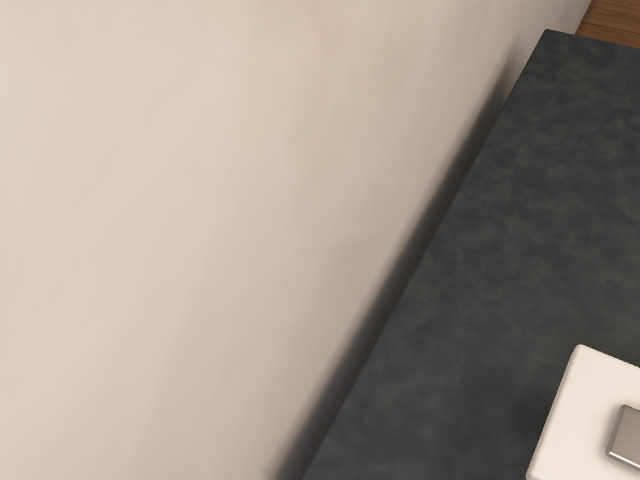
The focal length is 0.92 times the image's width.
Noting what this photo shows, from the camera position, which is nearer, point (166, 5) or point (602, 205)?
point (166, 5)

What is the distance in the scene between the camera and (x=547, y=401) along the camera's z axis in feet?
3.456

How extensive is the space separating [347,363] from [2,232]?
982 mm

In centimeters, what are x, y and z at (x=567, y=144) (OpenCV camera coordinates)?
(56.4, -21.8, 135.1)

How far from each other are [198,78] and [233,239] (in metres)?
0.214

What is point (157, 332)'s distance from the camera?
62.9 centimetres

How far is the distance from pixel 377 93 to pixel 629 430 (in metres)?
0.604

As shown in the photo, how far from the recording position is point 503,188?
131.3cm

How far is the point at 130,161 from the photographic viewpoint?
503 millimetres

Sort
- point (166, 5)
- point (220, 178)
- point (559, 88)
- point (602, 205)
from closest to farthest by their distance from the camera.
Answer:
point (166, 5)
point (220, 178)
point (602, 205)
point (559, 88)

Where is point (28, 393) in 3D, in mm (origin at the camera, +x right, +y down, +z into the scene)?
(-244, 128, 495)

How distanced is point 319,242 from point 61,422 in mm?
480

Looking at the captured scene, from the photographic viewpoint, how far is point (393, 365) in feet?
3.713

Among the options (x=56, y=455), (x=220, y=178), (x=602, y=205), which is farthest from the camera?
(x=602, y=205)

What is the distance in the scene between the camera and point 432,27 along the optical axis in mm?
1029

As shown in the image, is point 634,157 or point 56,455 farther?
point 634,157

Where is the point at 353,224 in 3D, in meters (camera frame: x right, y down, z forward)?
(0.058, -0.027, 1.034)

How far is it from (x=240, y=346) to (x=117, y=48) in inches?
18.50

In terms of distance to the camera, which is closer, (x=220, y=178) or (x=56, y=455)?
(x=56, y=455)

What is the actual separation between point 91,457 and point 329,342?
601mm

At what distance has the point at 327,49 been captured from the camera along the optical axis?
2.402 feet

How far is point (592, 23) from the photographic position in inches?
104.75

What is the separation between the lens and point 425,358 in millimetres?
1130
